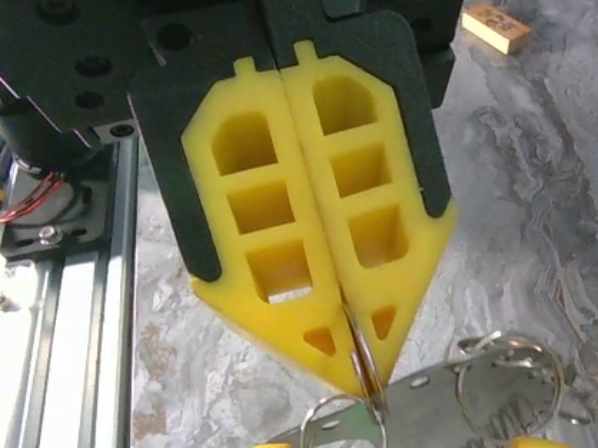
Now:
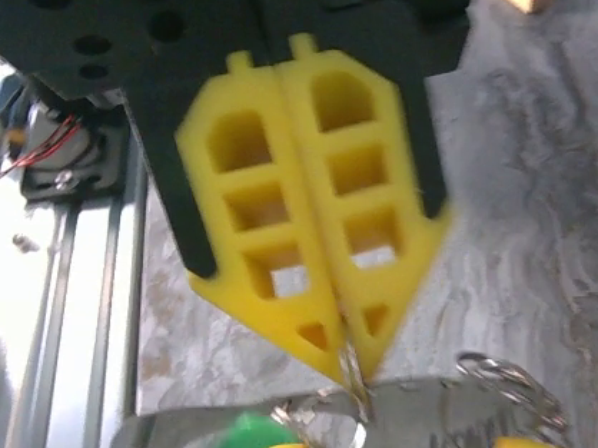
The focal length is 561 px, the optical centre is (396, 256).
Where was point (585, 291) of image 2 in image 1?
[591, 318]
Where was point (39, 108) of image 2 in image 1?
[19, 166]
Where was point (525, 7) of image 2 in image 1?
[504, 49]
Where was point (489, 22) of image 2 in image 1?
[471, 63]
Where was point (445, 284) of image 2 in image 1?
[449, 319]
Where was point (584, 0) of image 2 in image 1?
[559, 40]
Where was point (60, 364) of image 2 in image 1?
[45, 428]
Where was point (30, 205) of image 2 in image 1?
[11, 263]
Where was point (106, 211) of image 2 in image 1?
[91, 265]
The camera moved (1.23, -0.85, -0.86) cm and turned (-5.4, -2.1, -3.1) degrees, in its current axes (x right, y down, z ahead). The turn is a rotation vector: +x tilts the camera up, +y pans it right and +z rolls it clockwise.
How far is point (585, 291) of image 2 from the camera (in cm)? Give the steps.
Match in image 1: (591, 318)
Lens distortion: small
With the camera's turn undone = (591, 318) rotated by (5.4, 2.1, 3.1) degrees = (611, 276)
Disparity in x = 611 - 585 = 26 px
Pixels from centre = 611 - 396 = 215 px
Depth = (focal length · move right - pixels from centre · move ahead) / disparity = (561 · 1.23 - 215 · (-0.86)) / 26 = (690.03 - (-184.9)) / 26 = 874.93 / 26 = 33.7 cm
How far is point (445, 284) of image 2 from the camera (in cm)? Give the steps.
Match in image 1: (449, 319)
Lens distortion: small
With the camera's turn undone = (449, 319) rotated by (5.4, 2.1, 3.1) degrees = (467, 269)
Disparity in x = 467 - 445 = 22 px
Pixels from centre = 467 - 396 = 71 px
Depth = (focal length · move right - pixels from centre · move ahead) / disparity = (561 · 1.23 - 71 · (-0.86)) / 22 = (690.03 - (-61.06)) / 22 = 751.09 / 22 = 34.1 cm
